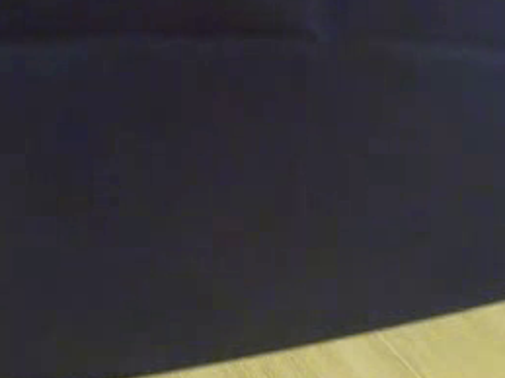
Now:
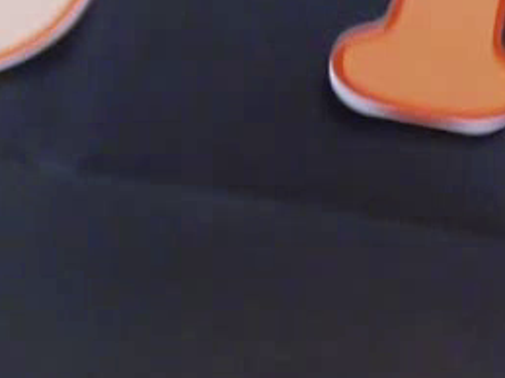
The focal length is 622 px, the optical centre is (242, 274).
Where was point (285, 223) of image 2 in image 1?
[32, 63]
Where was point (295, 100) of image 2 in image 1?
out of view
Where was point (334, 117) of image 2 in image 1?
out of view
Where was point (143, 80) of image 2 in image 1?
out of view
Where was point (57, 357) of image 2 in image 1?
out of view
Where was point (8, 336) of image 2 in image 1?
out of view
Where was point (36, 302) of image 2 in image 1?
out of view
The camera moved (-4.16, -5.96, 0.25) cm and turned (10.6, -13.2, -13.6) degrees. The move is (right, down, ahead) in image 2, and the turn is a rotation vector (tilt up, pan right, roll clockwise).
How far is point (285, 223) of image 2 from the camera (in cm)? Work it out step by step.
In image 1: (32, 63)
Lens distortion: too large to triangulate
Estimated depth: about 38.9 cm
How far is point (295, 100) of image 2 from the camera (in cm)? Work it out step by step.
In image 1: out of view, so can't triangulate
Estimated depth: about 35.6 cm
